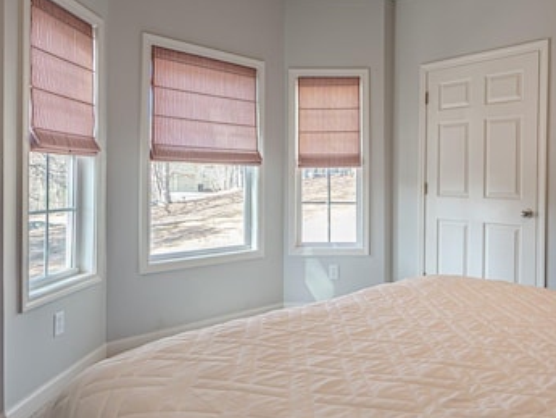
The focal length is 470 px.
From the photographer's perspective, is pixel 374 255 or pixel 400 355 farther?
pixel 374 255

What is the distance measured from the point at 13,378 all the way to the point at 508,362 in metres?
2.26

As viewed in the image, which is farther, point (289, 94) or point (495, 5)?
point (289, 94)

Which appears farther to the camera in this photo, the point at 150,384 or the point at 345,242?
the point at 345,242

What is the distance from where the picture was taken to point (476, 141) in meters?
3.31

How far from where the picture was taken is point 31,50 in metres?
2.47

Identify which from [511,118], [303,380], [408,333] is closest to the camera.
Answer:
[303,380]

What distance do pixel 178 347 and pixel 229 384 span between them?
0.99ft

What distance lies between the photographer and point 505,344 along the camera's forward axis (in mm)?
1249

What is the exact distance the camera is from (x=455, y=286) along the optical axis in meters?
1.92

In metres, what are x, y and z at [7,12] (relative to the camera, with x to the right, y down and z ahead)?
(-1.18, -0.89, 2.29)

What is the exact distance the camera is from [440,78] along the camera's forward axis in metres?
3.52

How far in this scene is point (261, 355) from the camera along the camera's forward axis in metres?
1.27

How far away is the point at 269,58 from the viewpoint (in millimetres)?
3842

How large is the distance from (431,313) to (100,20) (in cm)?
262

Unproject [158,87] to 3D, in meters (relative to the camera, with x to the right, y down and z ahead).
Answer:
(-0.78, -0.83, 3.34)

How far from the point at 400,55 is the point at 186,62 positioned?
1734 millimetres

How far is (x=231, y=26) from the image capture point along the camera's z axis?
3624 millimetres

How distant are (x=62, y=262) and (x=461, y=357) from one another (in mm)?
2464

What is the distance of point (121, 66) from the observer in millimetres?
3178

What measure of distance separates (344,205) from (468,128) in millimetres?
1215

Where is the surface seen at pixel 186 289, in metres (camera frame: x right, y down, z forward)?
(-0.62, 0.57, 3.55)

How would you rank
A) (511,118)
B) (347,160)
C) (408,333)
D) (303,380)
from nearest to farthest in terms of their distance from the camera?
(303,380), (408,333), (511,118), (347,160)
